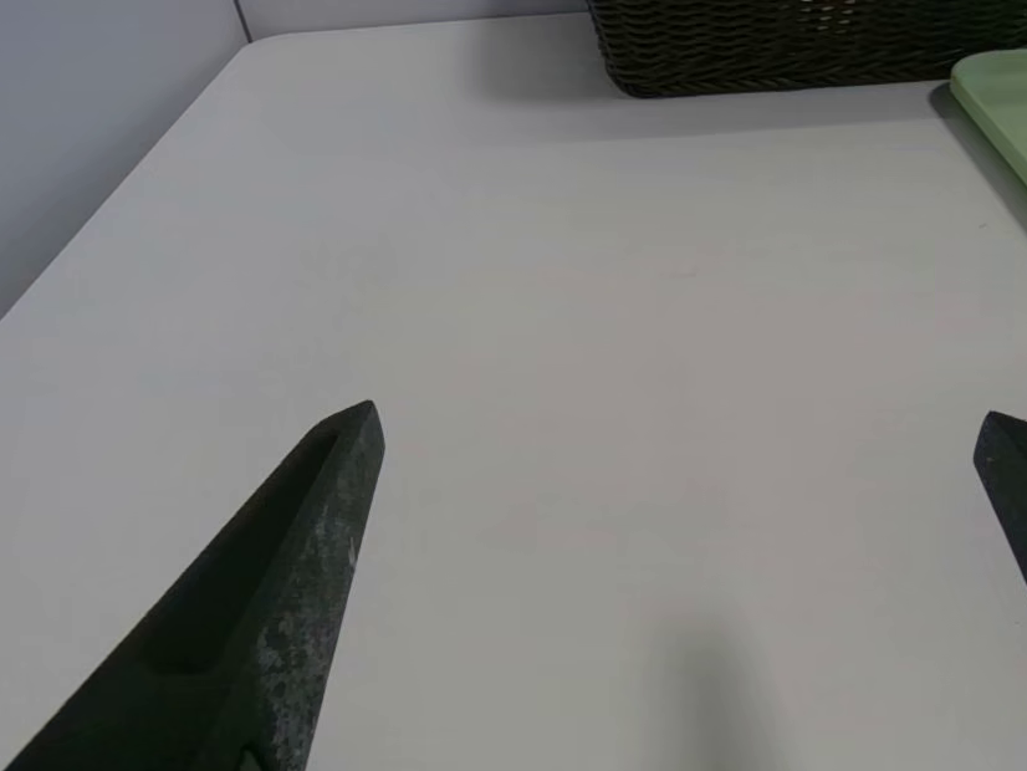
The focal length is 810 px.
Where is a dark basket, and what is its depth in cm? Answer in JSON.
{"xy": [685, 47], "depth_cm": 41.1}
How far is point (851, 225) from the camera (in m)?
0.329
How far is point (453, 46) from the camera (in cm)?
52.0
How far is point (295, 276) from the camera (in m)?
0.329
